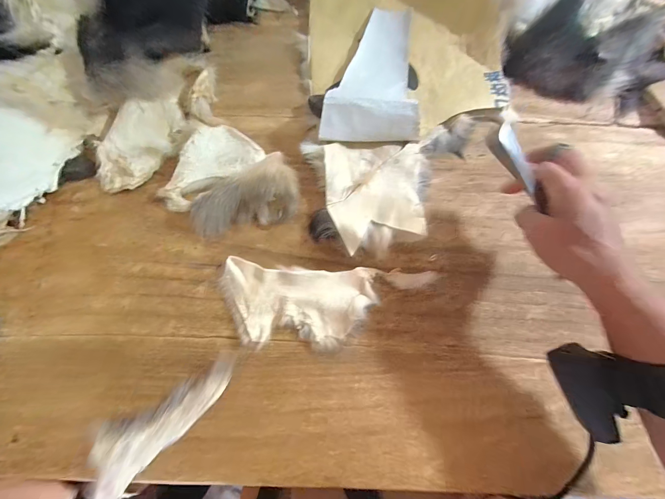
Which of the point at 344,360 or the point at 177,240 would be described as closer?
the point at 344,360

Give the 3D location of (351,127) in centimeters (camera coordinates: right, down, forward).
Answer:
(2.3, -15.1, 34.6)

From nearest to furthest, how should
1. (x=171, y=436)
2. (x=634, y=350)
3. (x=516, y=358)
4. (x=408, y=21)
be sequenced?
(x=634, y=350)
(x=171, y=436)
(x=516, y=358)
(x=408, y=21)

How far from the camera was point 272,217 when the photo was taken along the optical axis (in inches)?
13.37

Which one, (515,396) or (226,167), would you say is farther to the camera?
(226,167)

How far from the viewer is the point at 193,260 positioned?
0.33m

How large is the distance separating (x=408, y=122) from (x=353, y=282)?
20.3 centimetres

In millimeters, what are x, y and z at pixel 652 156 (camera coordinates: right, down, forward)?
(417, -121, 366)

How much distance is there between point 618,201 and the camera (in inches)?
13.87

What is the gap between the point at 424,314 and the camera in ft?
1.02

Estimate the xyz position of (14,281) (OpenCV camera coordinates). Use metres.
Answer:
(-0.368, 0.038, 0.324)

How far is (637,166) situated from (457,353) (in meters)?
0.35

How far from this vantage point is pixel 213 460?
27.1cm

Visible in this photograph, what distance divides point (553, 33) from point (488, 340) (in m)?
0.41

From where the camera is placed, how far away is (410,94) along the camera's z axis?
1.286 feet

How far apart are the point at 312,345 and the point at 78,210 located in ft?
1.10

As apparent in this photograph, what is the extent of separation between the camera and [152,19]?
13.67 inches

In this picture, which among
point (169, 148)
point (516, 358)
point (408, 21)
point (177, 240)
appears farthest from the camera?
point (408, 21)

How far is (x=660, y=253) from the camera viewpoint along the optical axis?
0.33 metres

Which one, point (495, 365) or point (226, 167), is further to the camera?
point (226, 167)

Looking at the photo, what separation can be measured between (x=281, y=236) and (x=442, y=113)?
26.7cm

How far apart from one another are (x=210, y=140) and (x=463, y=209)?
0.33m

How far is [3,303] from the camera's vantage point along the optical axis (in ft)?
1.04
